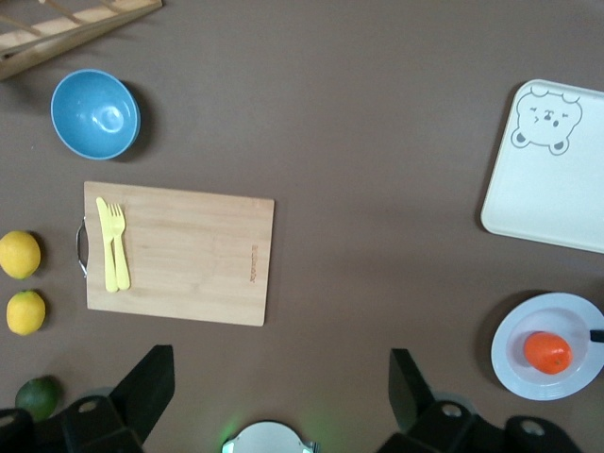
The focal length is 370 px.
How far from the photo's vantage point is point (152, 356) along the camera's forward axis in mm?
138

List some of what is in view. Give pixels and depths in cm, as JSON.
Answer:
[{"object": "orange", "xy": [547, 353], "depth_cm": 66.4}, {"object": "plate", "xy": [517, 368], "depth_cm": 71.2}]

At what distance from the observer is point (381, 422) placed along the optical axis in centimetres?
74.8

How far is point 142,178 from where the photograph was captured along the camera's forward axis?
0.640m

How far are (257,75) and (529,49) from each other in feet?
1.491

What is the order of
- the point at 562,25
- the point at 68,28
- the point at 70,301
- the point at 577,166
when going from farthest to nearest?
the point at 70,301 → the point at 577,166 → the point at 562,25 → the point at 68,28

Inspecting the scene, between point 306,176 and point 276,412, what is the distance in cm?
47.9

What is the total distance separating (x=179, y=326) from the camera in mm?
698

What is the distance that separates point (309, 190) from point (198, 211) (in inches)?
7.78

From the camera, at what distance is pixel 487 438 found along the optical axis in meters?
0.102

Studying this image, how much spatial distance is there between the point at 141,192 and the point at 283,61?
0.330 meters

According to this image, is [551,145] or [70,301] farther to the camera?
[70,301]

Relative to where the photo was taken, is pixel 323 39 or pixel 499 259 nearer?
pixel 323 39

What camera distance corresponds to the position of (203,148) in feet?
2.068

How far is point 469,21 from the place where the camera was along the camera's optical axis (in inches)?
23.28

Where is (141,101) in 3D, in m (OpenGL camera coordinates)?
(-0.276, 0.218, -0.613)

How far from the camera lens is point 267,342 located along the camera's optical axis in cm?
70.7

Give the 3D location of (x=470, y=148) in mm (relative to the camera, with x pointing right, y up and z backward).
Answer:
(288, 143, -634)
